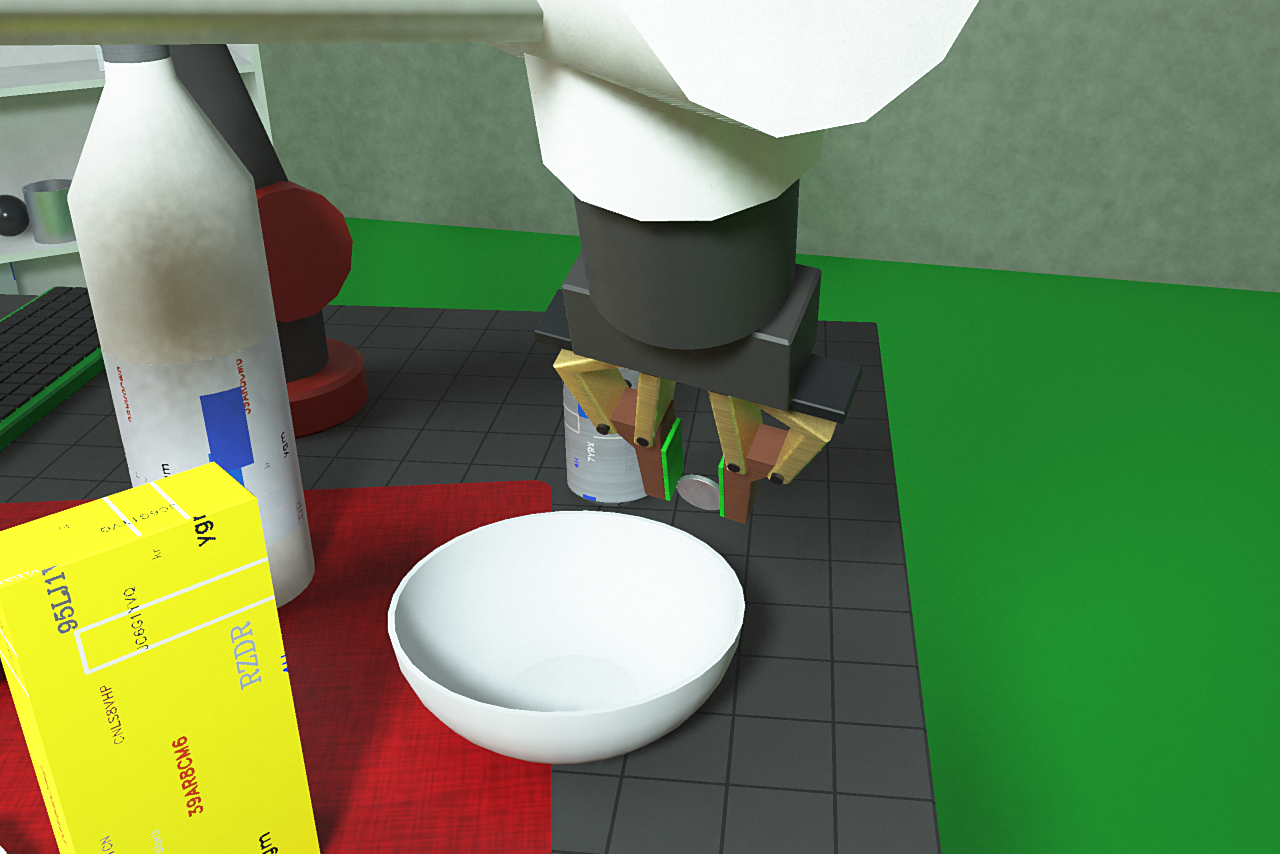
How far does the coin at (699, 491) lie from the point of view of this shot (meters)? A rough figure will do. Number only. 0.45
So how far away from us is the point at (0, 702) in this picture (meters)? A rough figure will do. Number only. 0.62
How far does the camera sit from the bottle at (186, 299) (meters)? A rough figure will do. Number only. 0.60
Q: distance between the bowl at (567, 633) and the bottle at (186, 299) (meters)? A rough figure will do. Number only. 0.26
